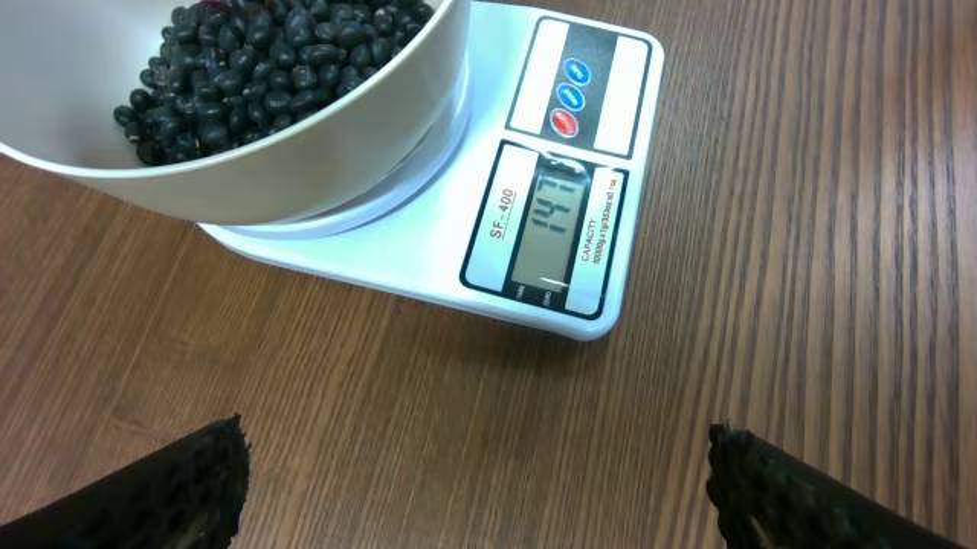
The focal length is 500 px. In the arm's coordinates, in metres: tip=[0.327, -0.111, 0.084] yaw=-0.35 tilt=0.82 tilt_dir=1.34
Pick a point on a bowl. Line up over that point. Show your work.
Bowl: at (80, 44)
Where the gripper would land: (521, 455)
Offset right in the image ≈ -0.165 m
Offset up in the image ≈ 0.148 m
Image right, in the arm's axes = (cos(yaw), sin(yaw)) = (cos(-0.35), sin(-0.35)) = (0.939, -0.343)
Image up, in the arm's axes = (-sin(yaw), cos(yaw)) = (0.343, 0.939)
Move = offset right × image right + offset up × image up = -0.165 × (0.939, -0.343) + 0.148 × (0.343, 0.939) = (-0.104, 0.196) m
New position = tip + move = (0.327, -0.111) + (-0.104, 0.196) = (0.223, 0.085) m
Length of the move = √((-0.104)² + 0.196²) = 0.222 m
Lined up already (within 0.02 m)? 0.222 ≥ 0.02, so no
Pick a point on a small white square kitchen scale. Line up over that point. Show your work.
Small white square kitchen scale: at (490, 231)
Where the gripper would land: (521, 455)
Offset right in the image ≈ -0.010 m
Offset up in the image ≈ 0.085 m
Image right, in the arm's axes = (cos(yaw), sin(yaw)) = (cos(-0.35), sin(-0.35)) = (0.939, -0.343)
Image up, in the arm's axes = (-sin(yaw), cos(yaw)) = (0.343, 0.939)
Move = offset right × image right + offset up × image up = -0.010 × (0.939, -0.343) + 0.085 × (0.343, 0.939) = (0.020, 0.083) m
New position = tip + move = (0.327, -0.111) + (0.020, 0.083) = (0.347, -0.028) m
Length of the move = √(0.020² + 0.083²) = 0.085 m
Lined up already (within 0.02 m)? 0.085 ≥ 0.02, so no
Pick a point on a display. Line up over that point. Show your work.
Display: at (547, 234)
Where the gripper would land: (521, 455)
Offset right in the image ≈ 0.012 m
Offset up in the image ≈ 0.083 m
Image right, in the arm's axes = (cos(yaw), sin(yaw)) = (cos(-0.35), sin(-0.35)) = (0.939, -0.343)
Image up, in the arm's axes = (-sin(yaw), cos(yaw)) = (0.343, 0.939)
Move = offset right × image right + offset up × image up = 0.012 × (0.939, -0.343) + 0.083 × (0.343, 0.939) = (0.040, 0.074) m
New position = tip + move = (0.327, -0.111) + (0.040, 0.074) = (0.367, -0.037) m
Length of the move = √(0.040² + 0.074²) = 0.084 m
Lined up already (within 0.02 m)? 0.084 ≥ 0.02, so no
